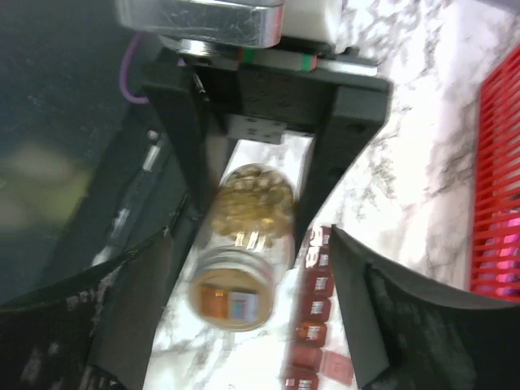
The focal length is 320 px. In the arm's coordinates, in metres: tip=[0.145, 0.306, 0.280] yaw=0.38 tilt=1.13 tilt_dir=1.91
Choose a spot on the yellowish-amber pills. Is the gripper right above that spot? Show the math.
Yellowish-amber pills: pixel (248, 203)
Where the gripper would land: (249, 238)
Gap right in the picture: about 0.000 m
Gap up in the picture: about 0.021 m
Picture right, in the arm's axes = (cos(yaw), sin(yaw)) = (cos(0.38), sin(0.38)) = (0.929, 0.371)
Picture up, in the arm's axes = (-sin(yaw), cos(yaw)) = (-0.371, 0.929)
Move = gap right * picture right + gap up * picture up = 0.000 * (0.929, 0.371) + 0.021 * (-0.371, 0.929) = (-0.008, 0.020) m
Goal = tip + move = (0.145, 0.306) + (-0.008, 0.020) = (0.137, 0.326) m
Length of the move = sqrt((-0.008)^2 + 0.020^2) = 0.022 m
Lined up (within 0.02 m)? 0.022 >= 0.02, so no
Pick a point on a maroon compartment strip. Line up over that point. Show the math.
Maroon compartment strip: pixel (313, 325)
Where the gripper would land: (249, 238)
Gap right in the picture: about 0.082 m
Gap up in the picture: about -0.072 m
Picture right, in the arm's axes = (cos(yaw), sin(yaw)) = (cos(0.38), sin(0.38)) = (0.929, 0.371)
Picture up, in the arm's axes = (-sin(yaw), cos(yaw)) = (-0.371, 0.929)
Move = gap right * picture right + gap up * picture up = 0.082 * (0.929, 0.371) + (-0.072) * (-0.371, 0.929) = (0.103, -0.036) m
Goal = tip + move = (0.145, 0.306) + (0.103, -0.036) = (0.248, 0.270) m
Length of the move = sqrt(0.103^2 + (-0.036)^2) = 0.109 m
Already lined up (within 0.02 m)? 0.109 >= 0.02, so no
